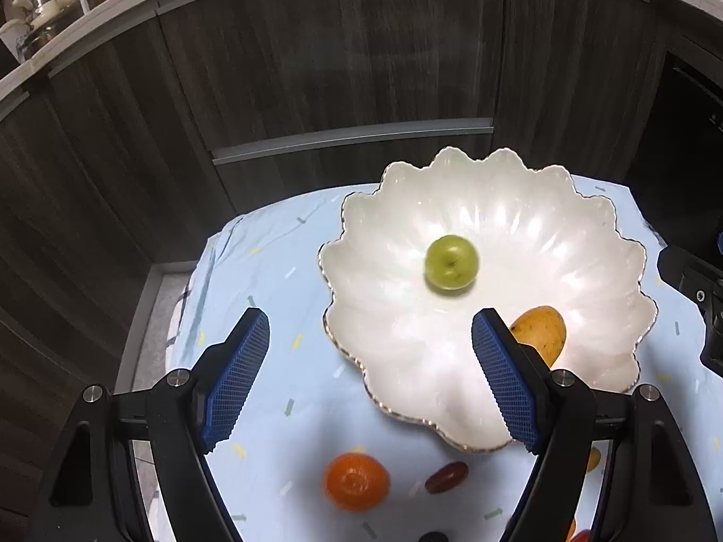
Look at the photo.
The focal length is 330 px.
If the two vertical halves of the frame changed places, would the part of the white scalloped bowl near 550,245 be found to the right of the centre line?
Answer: no
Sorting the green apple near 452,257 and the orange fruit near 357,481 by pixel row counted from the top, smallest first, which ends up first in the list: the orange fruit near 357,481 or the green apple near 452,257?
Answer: the green apple
